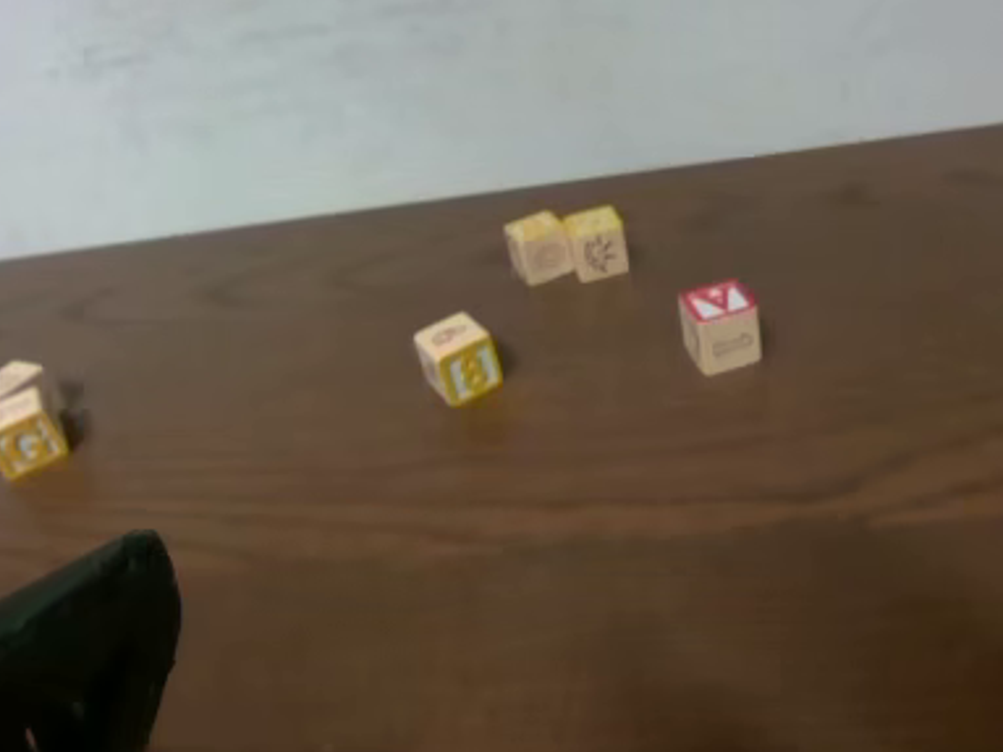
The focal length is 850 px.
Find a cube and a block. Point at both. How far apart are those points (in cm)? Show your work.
Cube: pixel (595, 226), depth ~ 47.1 cm
Block: pixel (456, 344), depth ~ 40.2 cm
Offset in the image plane ~ 9.0 cm
Depth offset = 47.1 - 40.2 = 6.9 cm
Total distance = sqrt(offset in the image plane**2 + depth offset**2) = sqrt(9.0**2 + 6.9**2) = 11.3 cm
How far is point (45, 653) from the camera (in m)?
0.07
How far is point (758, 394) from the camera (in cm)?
38.0
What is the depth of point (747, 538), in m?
0.31
